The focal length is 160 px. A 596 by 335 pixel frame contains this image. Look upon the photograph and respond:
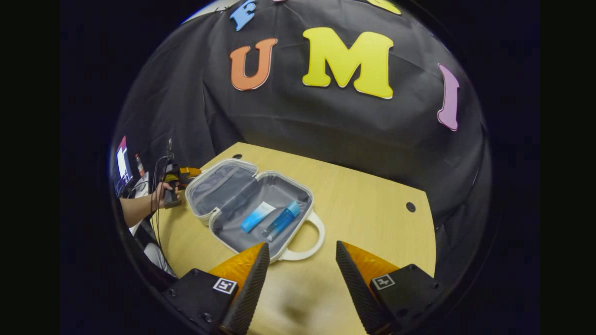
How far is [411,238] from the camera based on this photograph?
36.1cm

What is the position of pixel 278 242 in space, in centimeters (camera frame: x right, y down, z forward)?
(-5.1, 21.4, 35.1)

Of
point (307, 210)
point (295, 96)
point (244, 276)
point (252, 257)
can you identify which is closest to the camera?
point (244, 276)

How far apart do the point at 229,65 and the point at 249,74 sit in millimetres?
167

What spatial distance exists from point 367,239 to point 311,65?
0.734 m

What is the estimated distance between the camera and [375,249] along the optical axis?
1.165 ft

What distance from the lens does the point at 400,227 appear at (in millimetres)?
404

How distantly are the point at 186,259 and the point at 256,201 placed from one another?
33.3cm

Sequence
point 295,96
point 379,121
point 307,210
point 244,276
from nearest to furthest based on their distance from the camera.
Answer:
point 244,276
point 307,210
point 379,121
point 295,96

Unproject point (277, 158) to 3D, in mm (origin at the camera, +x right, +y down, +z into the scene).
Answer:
(-98, -50, 762)

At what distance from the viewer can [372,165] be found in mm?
653

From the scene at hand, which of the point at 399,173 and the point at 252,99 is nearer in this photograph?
the point at 399,173

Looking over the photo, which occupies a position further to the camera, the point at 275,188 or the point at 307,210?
the point at 275,188

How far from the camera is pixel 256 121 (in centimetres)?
80.4

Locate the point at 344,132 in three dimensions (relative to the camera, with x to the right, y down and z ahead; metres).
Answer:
(0.192, -0.168, 0.617)

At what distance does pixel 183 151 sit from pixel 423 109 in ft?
3.853

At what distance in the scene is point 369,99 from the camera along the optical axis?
0.483 metres

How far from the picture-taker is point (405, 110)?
1.416 ft

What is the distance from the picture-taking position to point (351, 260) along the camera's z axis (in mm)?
97

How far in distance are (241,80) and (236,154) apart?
1.528ft

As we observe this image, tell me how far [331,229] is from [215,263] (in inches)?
14.48

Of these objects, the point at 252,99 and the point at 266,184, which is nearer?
the point at 266,184

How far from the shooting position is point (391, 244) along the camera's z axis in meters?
0.357
